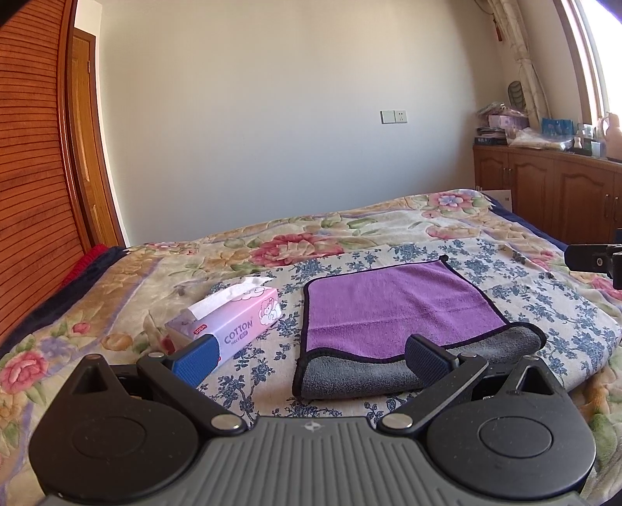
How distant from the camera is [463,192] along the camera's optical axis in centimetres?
102.5

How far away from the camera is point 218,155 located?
5.227 ft

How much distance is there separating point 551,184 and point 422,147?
34.16 inches

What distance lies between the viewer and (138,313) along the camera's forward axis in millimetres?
540

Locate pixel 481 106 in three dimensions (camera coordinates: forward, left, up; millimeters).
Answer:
(1523, -1165, 1127)

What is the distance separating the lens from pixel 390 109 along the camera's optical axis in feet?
5.073

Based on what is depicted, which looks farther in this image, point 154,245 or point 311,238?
point 154,245

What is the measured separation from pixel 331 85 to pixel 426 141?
69.7cm

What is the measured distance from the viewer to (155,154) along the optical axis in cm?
153.9

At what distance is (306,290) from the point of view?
518 millimetres

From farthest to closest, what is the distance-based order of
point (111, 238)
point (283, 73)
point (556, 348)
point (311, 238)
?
point (111, 238), point (283, 73), point (311, 238), point (556, 348)

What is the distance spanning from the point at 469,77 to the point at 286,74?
48.79 inches

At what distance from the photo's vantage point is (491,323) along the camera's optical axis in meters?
0.332

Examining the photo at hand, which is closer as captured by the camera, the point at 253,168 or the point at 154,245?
the point at 154,245

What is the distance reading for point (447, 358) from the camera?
10.0 cm

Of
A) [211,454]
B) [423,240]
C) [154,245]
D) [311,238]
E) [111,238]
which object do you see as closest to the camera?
[211,454]

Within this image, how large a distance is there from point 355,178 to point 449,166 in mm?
658

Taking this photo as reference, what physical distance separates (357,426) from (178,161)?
1880 millimetres

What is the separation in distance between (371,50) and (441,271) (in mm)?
1621

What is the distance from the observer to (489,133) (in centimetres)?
145.8

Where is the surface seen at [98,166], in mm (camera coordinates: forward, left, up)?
(1399, 1393, 664)

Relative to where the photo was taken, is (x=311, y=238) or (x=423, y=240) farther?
(x=311, y=238)

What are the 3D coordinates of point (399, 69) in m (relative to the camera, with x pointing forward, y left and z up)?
(1.438, -0.535, 1.251)
